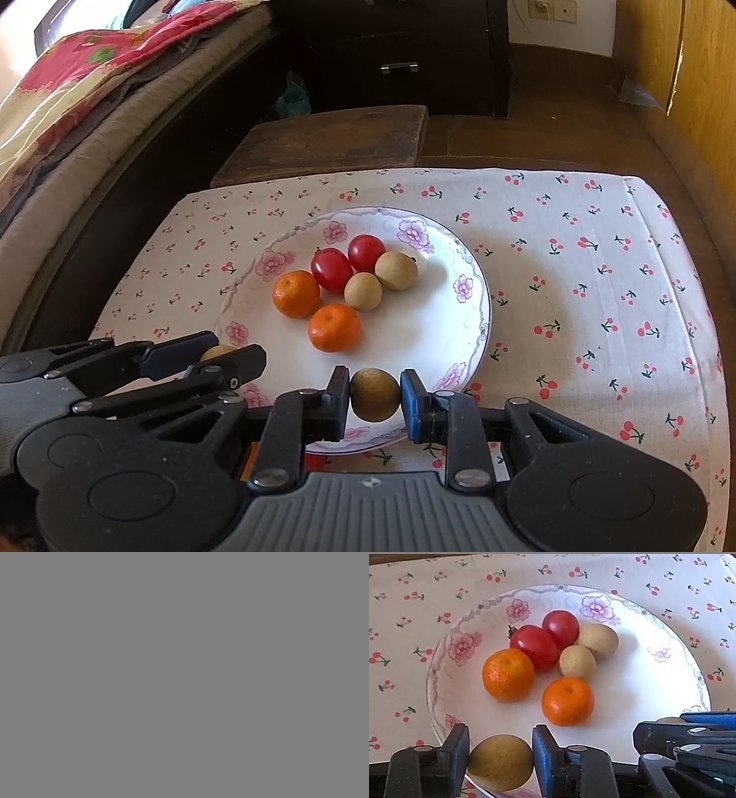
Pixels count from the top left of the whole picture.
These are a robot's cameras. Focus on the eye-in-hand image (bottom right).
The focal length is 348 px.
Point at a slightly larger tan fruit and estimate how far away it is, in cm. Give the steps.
Pixel: (500, 761)
Edges: (500, 734), (500, 792)
Size in pixels = 792 - 734 = 58 px
Actual size ≈ 2.5 cm
Distance = focal length × actual size / size in pixels = 348 × 2.5 / 58 = 15.0 cm
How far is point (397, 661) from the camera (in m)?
0.264
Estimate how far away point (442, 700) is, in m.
0.207
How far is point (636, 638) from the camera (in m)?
0.258
